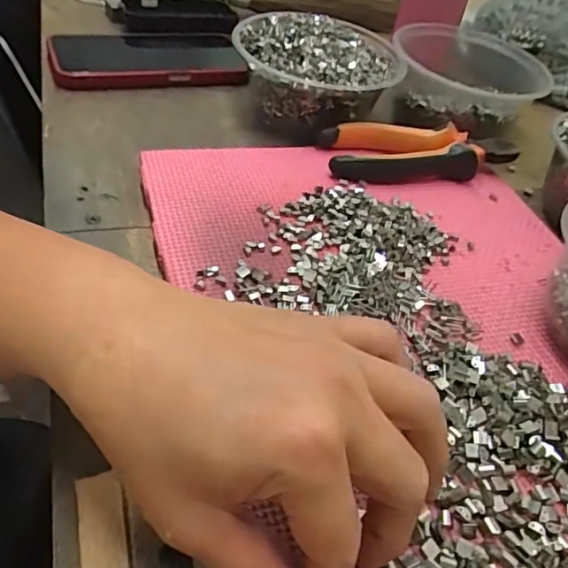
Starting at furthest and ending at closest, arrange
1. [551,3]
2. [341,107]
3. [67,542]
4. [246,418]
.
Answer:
[551,3]
[341,107]
[67,542]
[246,418]

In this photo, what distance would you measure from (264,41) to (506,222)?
230 mm

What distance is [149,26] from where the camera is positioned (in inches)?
20.57

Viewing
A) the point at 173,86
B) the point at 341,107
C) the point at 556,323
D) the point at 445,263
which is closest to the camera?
the point at 556,323

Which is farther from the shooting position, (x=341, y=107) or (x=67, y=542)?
(x=341, y=107)

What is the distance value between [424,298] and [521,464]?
0.10 metres

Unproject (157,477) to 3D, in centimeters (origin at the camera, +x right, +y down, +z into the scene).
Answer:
(-3.7, 5.6, 16.0)

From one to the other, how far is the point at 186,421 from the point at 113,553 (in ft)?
0.31

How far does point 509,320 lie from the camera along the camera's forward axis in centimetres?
32.3

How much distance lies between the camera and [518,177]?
47.7cm

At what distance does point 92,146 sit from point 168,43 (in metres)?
0.18

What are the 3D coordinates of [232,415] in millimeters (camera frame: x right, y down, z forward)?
(-15, 37, 156)

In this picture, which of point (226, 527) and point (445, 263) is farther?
point (445, 263)

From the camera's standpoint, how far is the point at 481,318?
1.049ft

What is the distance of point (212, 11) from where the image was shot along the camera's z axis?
0.56 metres

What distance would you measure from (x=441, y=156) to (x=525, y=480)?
0.24 m

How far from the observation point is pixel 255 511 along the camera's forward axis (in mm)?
188

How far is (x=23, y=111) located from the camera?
856 millimetres

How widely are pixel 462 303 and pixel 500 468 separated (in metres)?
0.10

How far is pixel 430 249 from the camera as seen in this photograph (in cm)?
34.8

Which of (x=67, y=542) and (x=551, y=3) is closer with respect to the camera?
(x=67, y=542)

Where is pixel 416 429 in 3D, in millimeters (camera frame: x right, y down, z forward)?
(46, 51, 193)

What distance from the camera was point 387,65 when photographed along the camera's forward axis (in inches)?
18.05
